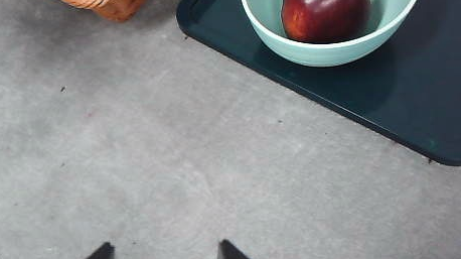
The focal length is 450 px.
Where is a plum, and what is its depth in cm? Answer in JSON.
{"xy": [326, 0], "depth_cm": 31.2}
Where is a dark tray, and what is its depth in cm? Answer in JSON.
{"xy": [428, 114], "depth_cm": 31.5}
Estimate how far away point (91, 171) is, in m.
0.371
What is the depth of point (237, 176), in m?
0.336
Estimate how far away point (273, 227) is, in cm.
31.4
